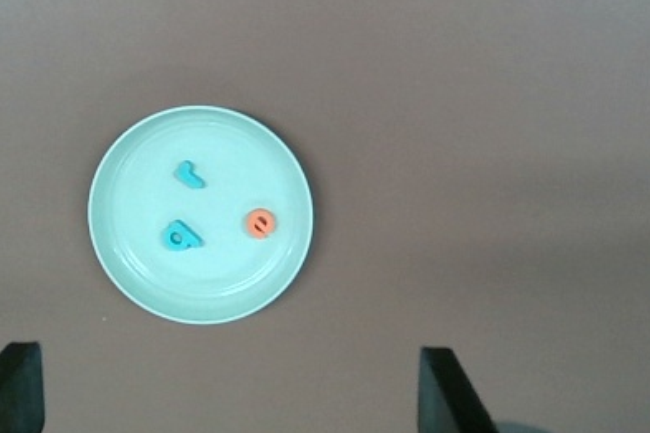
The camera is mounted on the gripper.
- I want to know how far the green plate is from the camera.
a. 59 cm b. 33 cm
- a
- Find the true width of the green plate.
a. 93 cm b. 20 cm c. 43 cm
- b
